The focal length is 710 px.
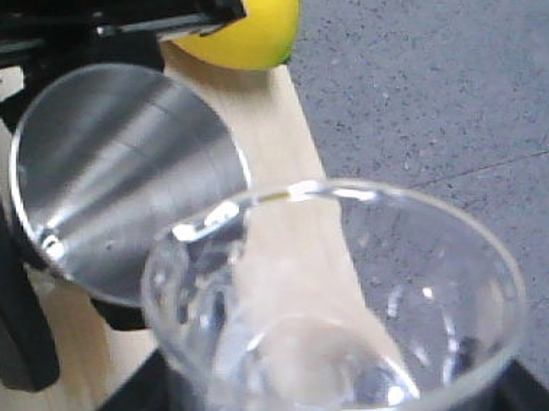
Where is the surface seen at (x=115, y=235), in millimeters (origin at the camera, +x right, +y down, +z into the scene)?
(-30, 6, 140)

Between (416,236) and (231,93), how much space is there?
0.796 feet

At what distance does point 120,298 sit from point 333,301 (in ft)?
0.132

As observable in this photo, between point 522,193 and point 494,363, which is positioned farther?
point 522,193

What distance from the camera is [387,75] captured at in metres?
0.448

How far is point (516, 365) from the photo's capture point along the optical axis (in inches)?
3.96

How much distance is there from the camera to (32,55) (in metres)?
0.173

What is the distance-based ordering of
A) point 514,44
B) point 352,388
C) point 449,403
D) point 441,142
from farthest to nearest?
point 514,44 → point 441,142 → point 352,388 → point 449,403

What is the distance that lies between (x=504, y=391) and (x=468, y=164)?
1.287 ft

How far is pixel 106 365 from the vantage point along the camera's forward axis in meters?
0.271

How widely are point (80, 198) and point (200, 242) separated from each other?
0.135 feet

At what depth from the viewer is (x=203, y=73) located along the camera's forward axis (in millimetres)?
339

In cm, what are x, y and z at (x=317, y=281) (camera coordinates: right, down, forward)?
(0.7, 1.3, 12.1)

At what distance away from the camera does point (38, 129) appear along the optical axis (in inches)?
5.08

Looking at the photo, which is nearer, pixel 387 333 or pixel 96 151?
pixel 387 333

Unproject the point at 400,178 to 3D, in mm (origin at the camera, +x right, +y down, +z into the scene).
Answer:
(76, -16, 425)

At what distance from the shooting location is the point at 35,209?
0.433 feet

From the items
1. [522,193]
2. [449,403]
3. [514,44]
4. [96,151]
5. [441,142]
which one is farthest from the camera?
[514,44]

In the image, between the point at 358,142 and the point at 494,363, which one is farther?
the point at 358,142

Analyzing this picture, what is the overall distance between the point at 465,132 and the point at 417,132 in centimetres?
5.0

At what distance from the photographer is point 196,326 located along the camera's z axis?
114 millimetres

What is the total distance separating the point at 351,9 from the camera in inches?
17.55

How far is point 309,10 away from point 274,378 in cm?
32.5
